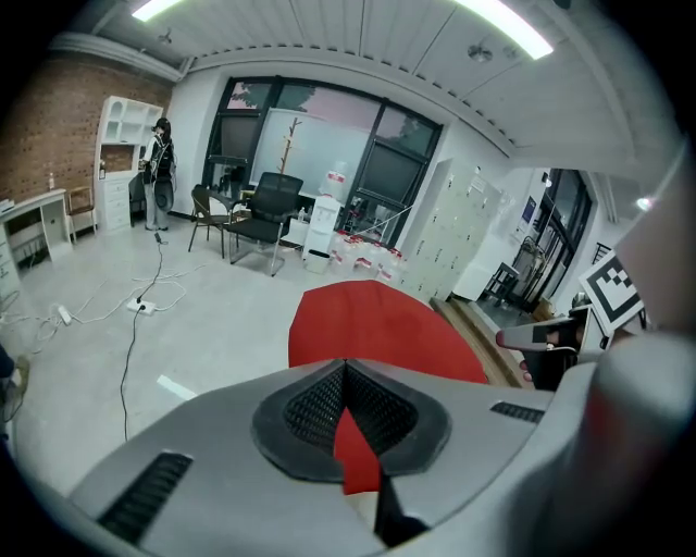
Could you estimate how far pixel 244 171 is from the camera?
6.705 feet

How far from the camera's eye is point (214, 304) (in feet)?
3.237

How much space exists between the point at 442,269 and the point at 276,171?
8.935ft

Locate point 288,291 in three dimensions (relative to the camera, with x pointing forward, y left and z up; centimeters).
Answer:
(142.0, 47.9, -8.1)

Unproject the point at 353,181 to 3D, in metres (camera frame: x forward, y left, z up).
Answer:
(2.102, -0.165, 1.433)

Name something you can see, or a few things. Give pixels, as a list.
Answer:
- person [162, 174]
- brick wall [44, 140]

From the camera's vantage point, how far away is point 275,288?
138.4 centimetres

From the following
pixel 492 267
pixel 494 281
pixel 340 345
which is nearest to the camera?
pixel 340 345

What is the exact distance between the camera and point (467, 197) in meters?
1.514

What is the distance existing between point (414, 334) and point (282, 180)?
5.816 ft

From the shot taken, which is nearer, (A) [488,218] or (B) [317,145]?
(A) [488,218]

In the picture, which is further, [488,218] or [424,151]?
[424,151]

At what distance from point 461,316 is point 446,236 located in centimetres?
104.6

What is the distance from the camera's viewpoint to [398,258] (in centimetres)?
190.0

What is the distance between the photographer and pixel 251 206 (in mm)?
1454

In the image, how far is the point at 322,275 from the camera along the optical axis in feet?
6.084

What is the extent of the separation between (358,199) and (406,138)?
1168 millimetres

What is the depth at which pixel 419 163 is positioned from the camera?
1963mm
